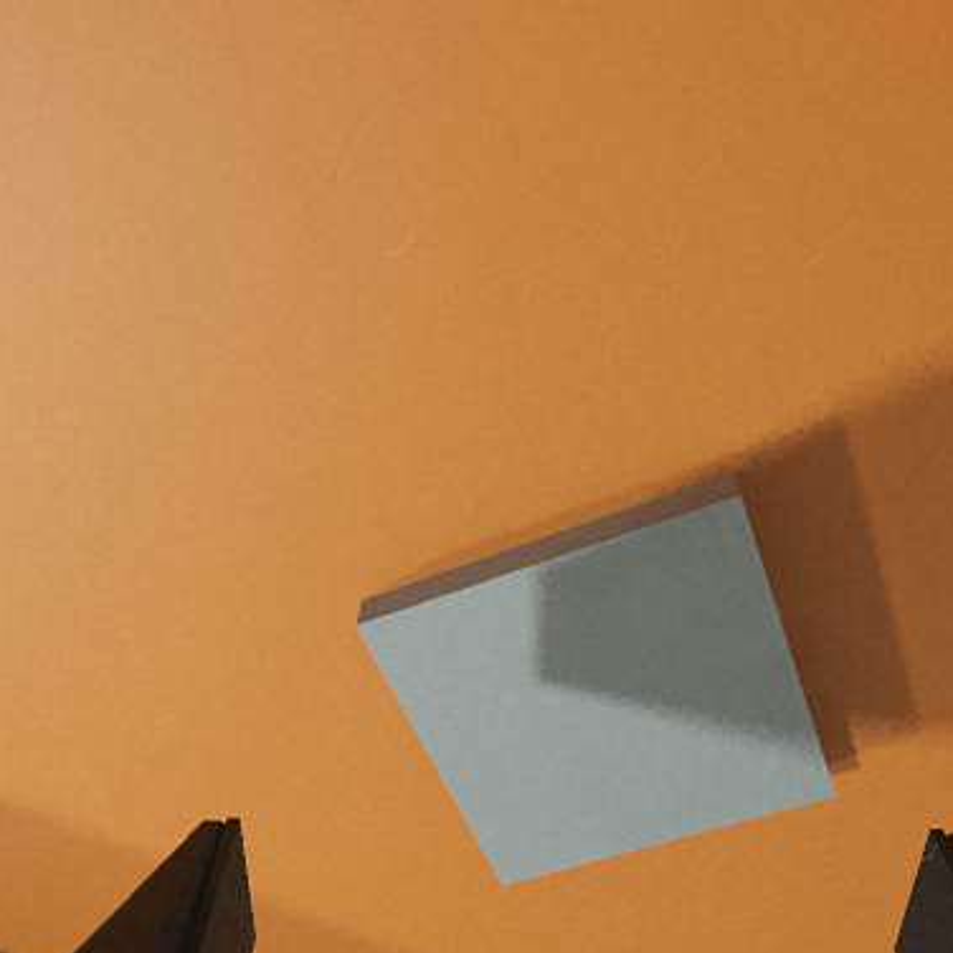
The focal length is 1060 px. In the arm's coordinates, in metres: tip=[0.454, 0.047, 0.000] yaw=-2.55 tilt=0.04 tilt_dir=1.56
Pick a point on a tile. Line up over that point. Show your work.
Tile: pixel (604, 685)
Where the gripper would land: (564, 642)
Offset right in the image ≈ 0.006 m
Offset up in the image ≈ -0.007 m
Image right, in the arm's axes = (cos(yaw), sin(yaw)) = (cos(-2.55), sin(-2.55)) = (-0.830, -0.558)
Image up, in the arm's axes = (-sin(yaw), cos(yaw)) = (0.558, -0.830)
Move = offset right × image right + offset up × image up = 0.006 × (-0.830, -0.558) + (-0.007) × (0.558, -0.830) = (-0.009, 0.002) m
New position = tip + move = (0.454, 0.047) + (-0.009, 0.002) = (0.445, 0.049) m
Length of the move = √((-0.009)² + 0.002²) = 0.009 m
Lined up before moving (within 0.02 m)? 0.009 < 0.02, so yes
